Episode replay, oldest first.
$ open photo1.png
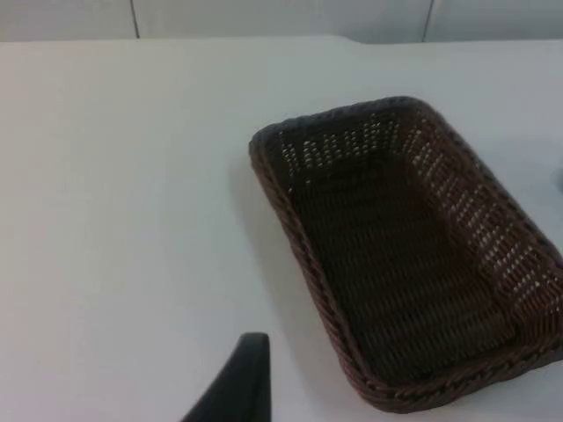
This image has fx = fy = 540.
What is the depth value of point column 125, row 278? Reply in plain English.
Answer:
About 47.0 cm.
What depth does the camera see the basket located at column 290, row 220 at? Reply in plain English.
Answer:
44.3 cm or so.
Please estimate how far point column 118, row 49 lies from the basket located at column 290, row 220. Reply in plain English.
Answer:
Straight line: 41.0 cm.
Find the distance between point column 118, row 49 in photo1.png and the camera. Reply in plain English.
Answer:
Maybe 70.7 cm.
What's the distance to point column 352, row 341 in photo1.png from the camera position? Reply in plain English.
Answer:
About 36.8 cm from the camera.
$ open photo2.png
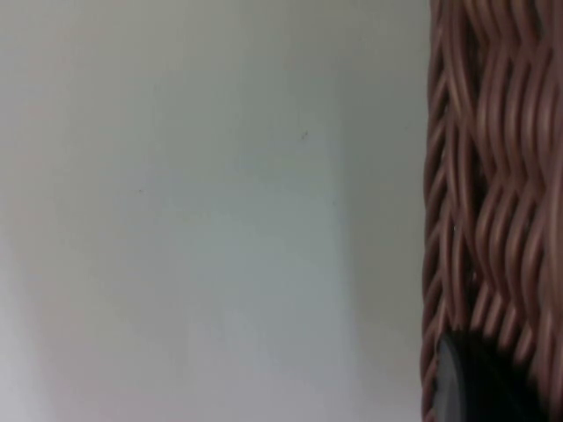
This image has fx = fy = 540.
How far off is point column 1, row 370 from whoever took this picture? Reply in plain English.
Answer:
20.5 cm from the camera.
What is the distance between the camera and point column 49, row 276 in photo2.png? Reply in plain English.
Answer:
Its depth is about 20.8 cm.
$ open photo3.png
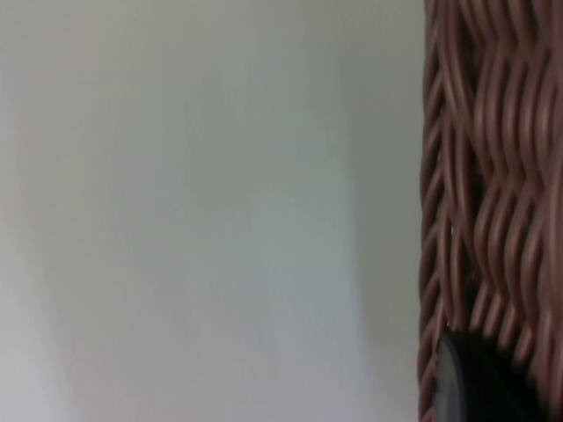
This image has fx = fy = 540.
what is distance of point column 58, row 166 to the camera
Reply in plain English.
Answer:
Roughly 20.7 cm.
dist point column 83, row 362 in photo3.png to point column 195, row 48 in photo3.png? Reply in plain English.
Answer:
approx 13.2 cm
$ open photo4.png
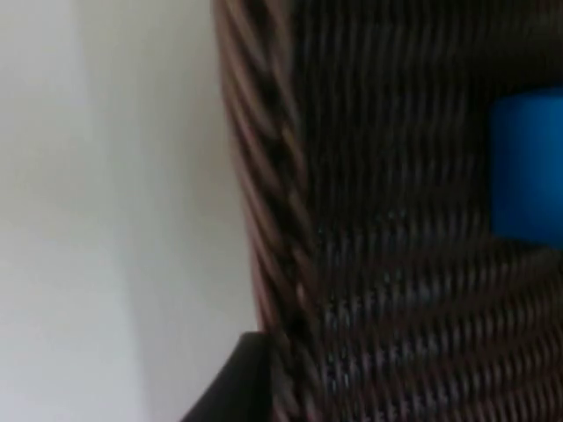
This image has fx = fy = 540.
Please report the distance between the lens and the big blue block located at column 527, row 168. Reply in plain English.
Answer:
Close to 18.8 cm.
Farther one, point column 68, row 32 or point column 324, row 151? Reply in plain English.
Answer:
Point column 324, row 151 sits farther back.
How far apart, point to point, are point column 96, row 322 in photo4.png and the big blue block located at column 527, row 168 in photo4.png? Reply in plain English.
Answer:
Straight line: 15.3 cm.
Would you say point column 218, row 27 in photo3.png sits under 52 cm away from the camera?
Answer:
Yes
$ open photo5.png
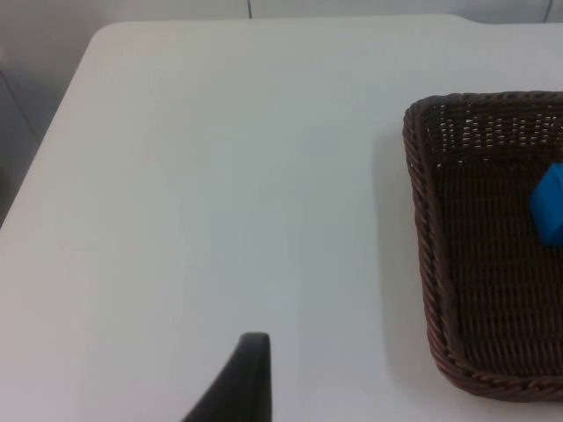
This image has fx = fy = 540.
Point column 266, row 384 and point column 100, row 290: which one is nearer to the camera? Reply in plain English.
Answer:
Point column 266, row 384 is closer to the camera.
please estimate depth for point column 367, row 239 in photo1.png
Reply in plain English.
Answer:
50.0 cm.
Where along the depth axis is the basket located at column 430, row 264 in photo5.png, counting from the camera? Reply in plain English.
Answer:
Somewhere near 39.2 cm.
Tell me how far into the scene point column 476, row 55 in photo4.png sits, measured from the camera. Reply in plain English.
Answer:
Estimated at 19.5 cm.
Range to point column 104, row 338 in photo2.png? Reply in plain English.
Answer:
Its depth is about 21.6 cm.
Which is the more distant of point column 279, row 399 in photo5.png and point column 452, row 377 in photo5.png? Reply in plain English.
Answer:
The farther one is point column 279, row 399 in photo5.png.
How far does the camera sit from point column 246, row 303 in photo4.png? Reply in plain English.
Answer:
18.9 cm from the camera.
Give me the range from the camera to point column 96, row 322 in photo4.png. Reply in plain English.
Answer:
I'd estimate 17.2 cm.
